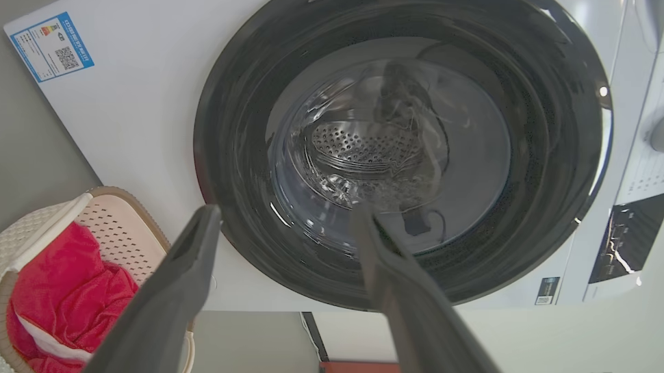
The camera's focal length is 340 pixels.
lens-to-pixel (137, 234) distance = 51.9 cm
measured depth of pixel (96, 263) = 50.8 cm
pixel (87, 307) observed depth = 46.5 cm
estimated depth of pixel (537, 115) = 44.8 cm
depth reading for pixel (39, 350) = 37.5 cm
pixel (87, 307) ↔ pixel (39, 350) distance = 9.4 cm
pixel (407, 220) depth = 58.5 cm
